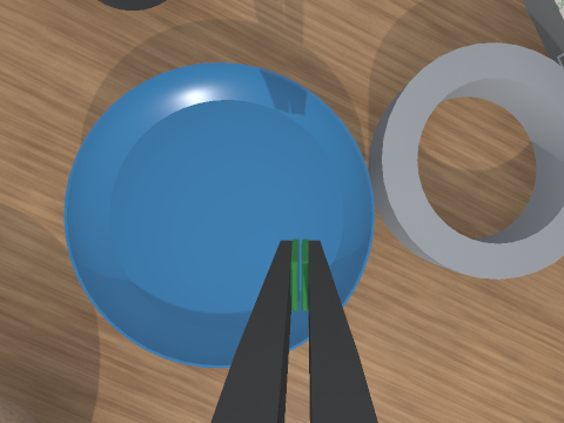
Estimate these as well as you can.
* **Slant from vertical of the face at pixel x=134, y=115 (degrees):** 43 degrees
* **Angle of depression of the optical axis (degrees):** 89 degrees
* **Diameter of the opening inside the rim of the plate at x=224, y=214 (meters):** 0.134 m
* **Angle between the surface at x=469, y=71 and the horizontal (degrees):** 0 degrees
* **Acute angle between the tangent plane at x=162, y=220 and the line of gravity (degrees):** 90 degrees
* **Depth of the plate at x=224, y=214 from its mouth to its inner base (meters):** 0.014 m
